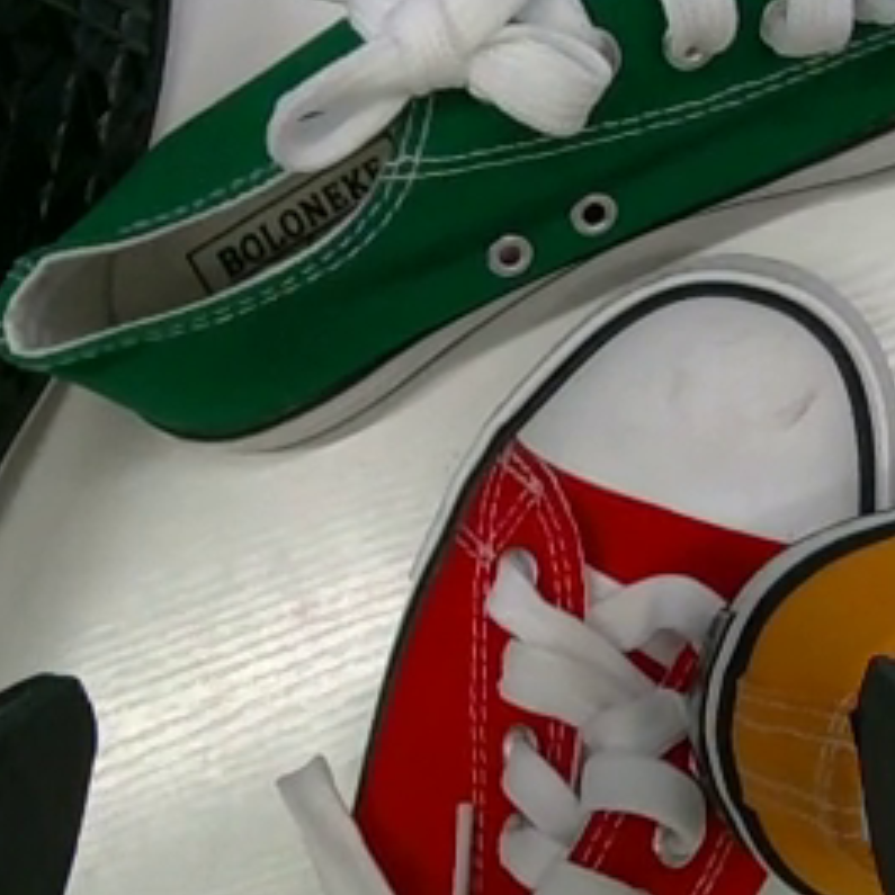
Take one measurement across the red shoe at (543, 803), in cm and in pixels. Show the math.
True span ≈ 7.7 cm
Opposite edges: (376, 734), (753, 891)
Apparent span = √((753 − 376)² + (891 − 734)²) = 408 px
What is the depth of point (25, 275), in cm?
22.5
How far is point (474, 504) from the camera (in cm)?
25.6
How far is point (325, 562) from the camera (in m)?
0.29
